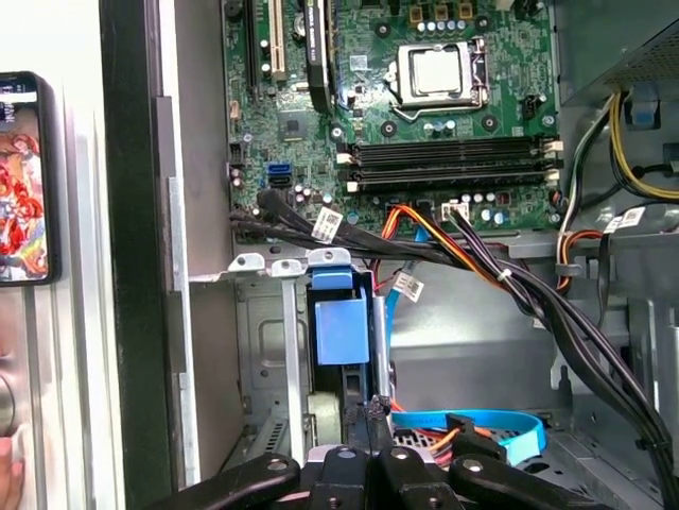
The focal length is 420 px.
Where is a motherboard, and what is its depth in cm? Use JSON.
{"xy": [368, 106], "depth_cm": 31.1}
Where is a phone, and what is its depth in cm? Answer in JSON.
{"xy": [29, 262], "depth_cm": 32.5}
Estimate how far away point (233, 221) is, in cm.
28.5
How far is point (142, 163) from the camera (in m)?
0.157
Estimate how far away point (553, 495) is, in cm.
9.5
